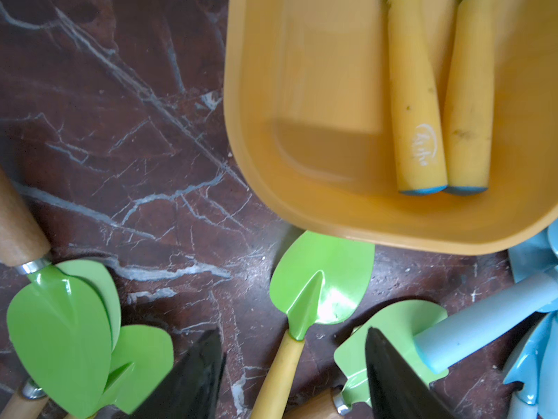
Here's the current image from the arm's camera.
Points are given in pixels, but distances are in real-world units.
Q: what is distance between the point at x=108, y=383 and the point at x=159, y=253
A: 11.9 centimetres
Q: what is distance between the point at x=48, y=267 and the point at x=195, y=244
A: 9.9 centimetres
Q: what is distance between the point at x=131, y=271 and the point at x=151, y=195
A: 6.0 centimetres
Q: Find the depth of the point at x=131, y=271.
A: 18.3 centimetres
